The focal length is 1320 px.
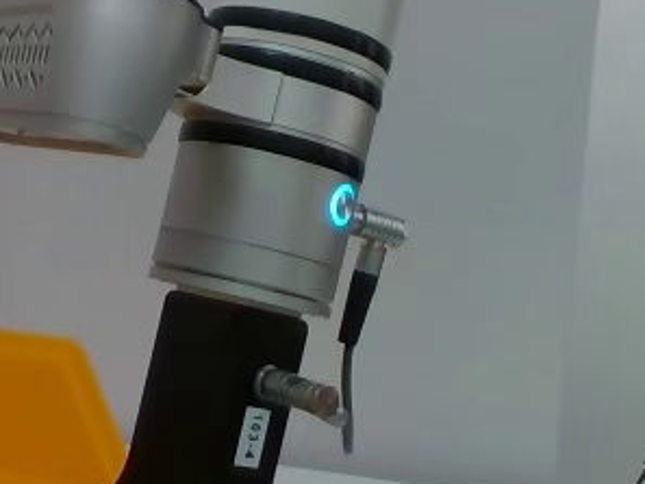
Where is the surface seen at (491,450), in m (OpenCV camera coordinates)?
(0.107, 0.132, 0.840)

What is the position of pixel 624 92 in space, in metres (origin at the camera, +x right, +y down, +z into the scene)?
(0.552, -0.274, 2.478)

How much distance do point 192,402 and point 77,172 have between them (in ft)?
1.792

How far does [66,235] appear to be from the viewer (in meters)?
0.881

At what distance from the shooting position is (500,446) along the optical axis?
2.754 ft

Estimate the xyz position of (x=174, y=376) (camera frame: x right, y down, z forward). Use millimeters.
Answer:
(-40, 37, 356)

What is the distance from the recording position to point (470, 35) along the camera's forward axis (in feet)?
2.700

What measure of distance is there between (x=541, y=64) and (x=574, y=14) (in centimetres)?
3.4

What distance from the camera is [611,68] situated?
2.479m

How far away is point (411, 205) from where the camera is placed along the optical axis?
0.838 meters

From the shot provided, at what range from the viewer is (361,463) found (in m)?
0.855

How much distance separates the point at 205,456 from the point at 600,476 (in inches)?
90.20

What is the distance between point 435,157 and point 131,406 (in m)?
0.263

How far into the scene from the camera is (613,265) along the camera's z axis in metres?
2.504

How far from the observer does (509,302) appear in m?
0.832

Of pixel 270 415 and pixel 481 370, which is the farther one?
pixel 481 370

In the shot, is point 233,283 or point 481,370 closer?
point 233,283

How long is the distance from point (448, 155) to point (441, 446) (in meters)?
0.185

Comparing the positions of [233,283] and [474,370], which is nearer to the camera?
[233,283]

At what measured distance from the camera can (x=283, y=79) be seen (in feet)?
1.170

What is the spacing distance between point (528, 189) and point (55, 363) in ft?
1.259
